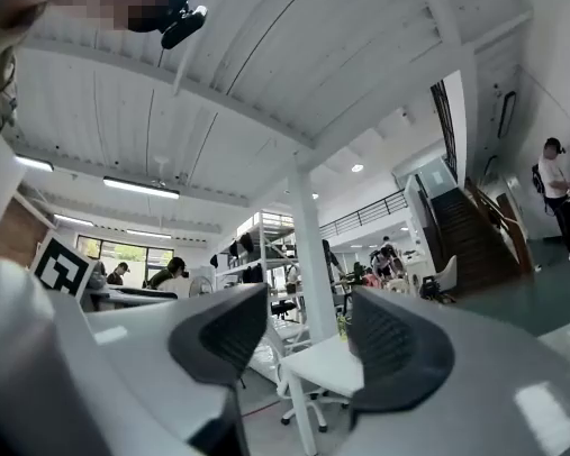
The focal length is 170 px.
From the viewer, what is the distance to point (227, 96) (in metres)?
1.350

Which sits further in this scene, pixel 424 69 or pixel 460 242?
pixel 460 242

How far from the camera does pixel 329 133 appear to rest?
177.9cm

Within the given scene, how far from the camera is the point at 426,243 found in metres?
2.294

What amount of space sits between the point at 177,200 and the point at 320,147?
3.085m

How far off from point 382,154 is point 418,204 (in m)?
4.124

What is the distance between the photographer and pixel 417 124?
15.211ft

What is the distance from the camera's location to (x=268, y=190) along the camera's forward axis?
2781 mm

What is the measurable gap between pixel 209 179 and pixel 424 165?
24.109ft

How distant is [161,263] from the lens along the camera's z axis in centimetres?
524.5

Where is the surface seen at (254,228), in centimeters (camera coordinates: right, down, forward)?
(-36.8, 1.0, 205.7)

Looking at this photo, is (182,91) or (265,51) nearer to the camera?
(265,51)

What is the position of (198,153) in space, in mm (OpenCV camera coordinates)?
(-1225, -991, 2099)

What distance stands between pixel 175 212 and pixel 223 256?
1717 mm

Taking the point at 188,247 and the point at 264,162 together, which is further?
the point at 188,247

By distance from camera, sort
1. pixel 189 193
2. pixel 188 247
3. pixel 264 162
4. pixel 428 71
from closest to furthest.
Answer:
1. pixel 428 71
2. pixel 264 162
3. pixel 189 193
4. pixel 188 247

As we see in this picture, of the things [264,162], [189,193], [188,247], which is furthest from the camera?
[188,247]

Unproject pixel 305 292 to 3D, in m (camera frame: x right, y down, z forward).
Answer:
(0.216, 0.736, 1.878)

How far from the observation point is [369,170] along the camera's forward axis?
6.464 metres

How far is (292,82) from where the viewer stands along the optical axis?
126.1 cm

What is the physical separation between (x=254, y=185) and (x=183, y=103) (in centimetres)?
182.6

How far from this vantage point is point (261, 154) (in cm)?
225.6

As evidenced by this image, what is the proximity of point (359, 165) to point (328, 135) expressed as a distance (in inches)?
218.20
